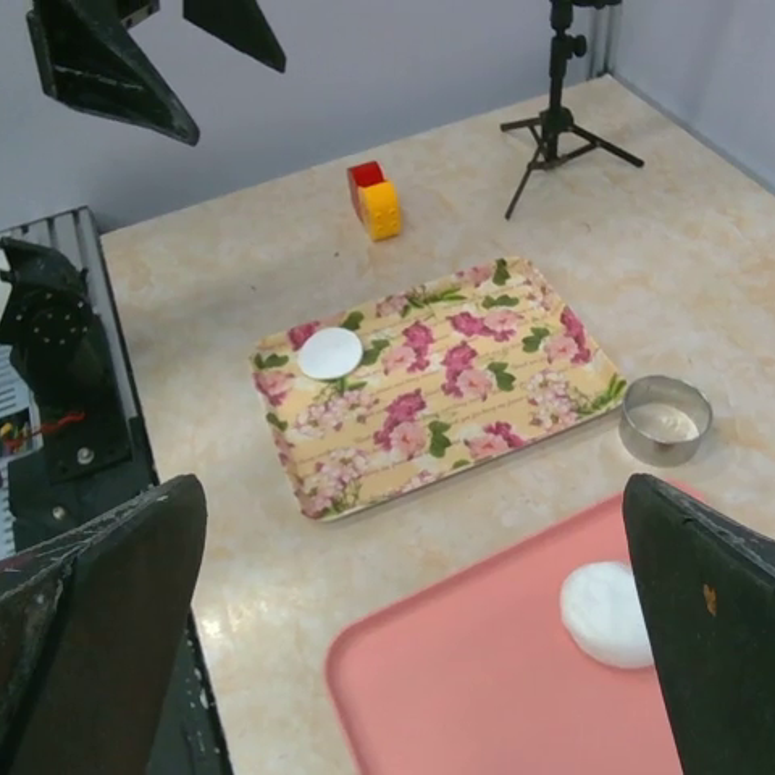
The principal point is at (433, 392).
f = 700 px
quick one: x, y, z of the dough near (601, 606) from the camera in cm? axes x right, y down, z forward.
(11.1, 14.1, 45.9)
